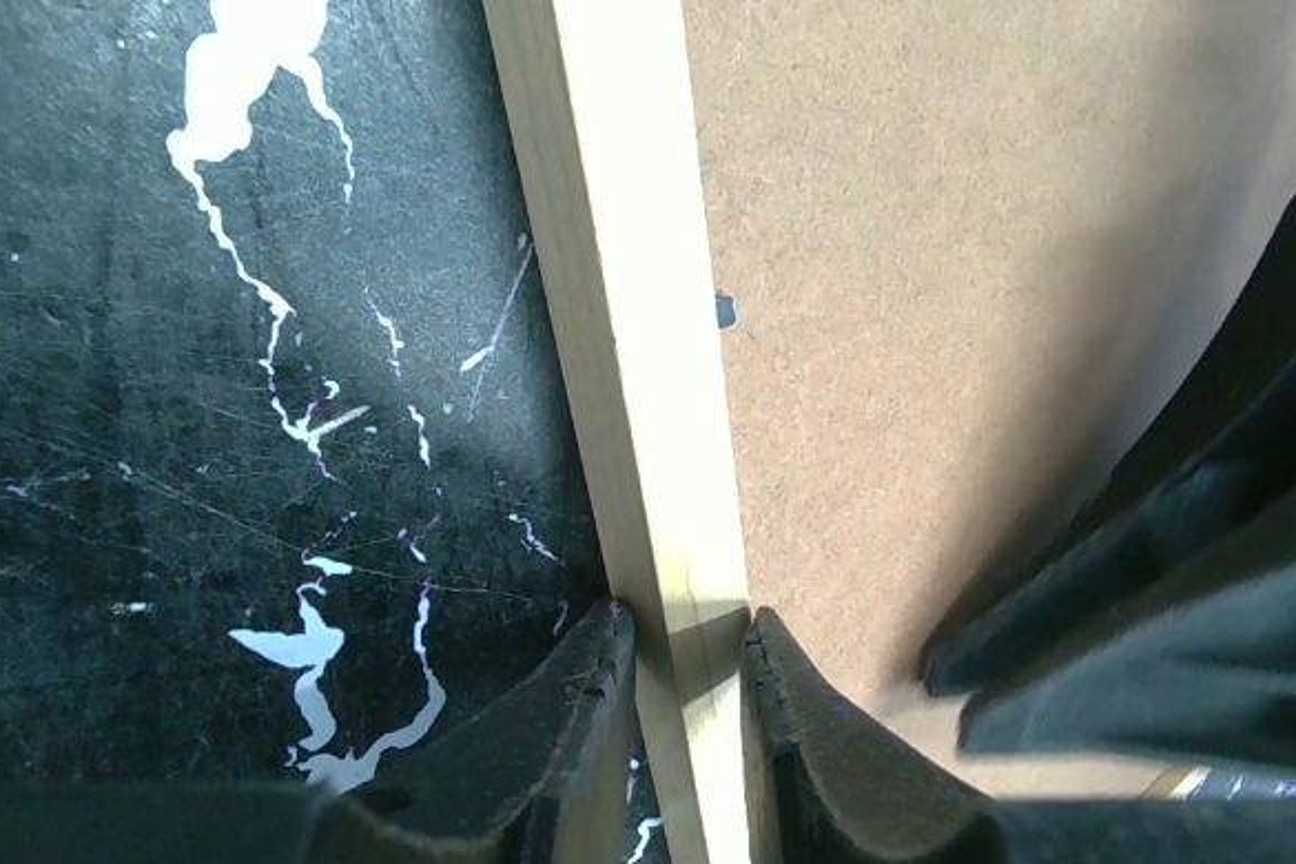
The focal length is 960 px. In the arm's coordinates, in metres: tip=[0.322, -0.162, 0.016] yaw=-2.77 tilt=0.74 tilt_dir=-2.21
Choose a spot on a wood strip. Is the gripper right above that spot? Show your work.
Wood strip: at (585, 18)
Where the gripper would land: (681, 619)
Gap right in the picture ≈ -0.014 m
Gap up in the picture ≈ 0.084 m
Picture right, in the arm's axes = (cos(yaw), sin(yaw)) = (cos(-2.77), sin(-2.77)) = (-0.932, -0.363)
Picture up, in the arm's axes = (-sin(yaw), cos(yaw)) = (0.363, -0.932)
Move = gap right × picture right + gap up × picture up = -0.014 × (-0.932, -0.363) + 0.084 × (0.363, -0.932) = (0.044, -0.073) m
New position = tip + move = (0.322, -0.162) + (0.044, -0.073) = (0.366, -0.235) m
Distance to move = √(0.044² + (-0.073)²) = 0.085 m
Lined up (within 0.02 m)? 0.085 ≥ 0.02, so no
